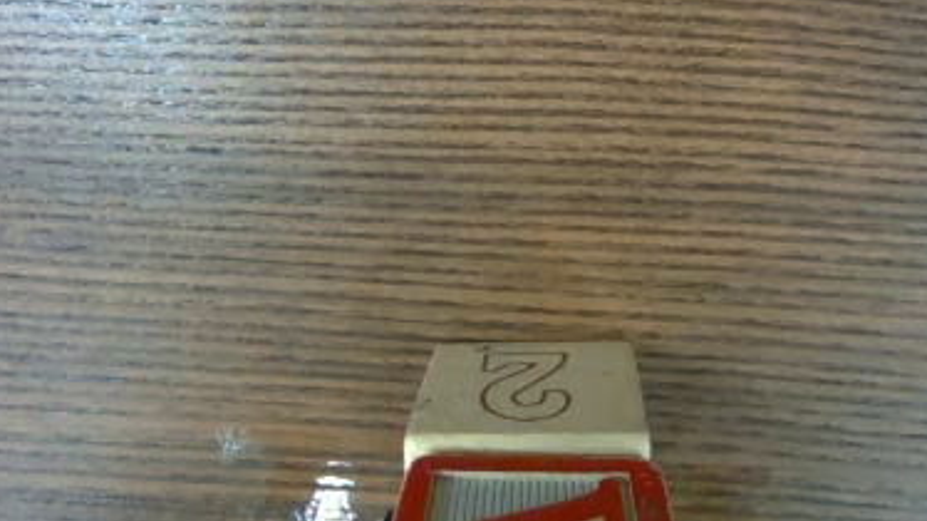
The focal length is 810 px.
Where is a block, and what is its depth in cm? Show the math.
Location: (519, 398)
Opposite edges: (415, 405), (641, 398)
Span in the image = sqrt((641 - 415)**2 + (405 - 398)**2) = 226 px
True span ~ 3.0 cm
Depth = focal length * true span / span in the image = 810 * 3.0 / 226 = 10.8 cm
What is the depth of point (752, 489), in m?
0.132
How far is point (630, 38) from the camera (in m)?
0.111
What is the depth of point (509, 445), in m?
0.099
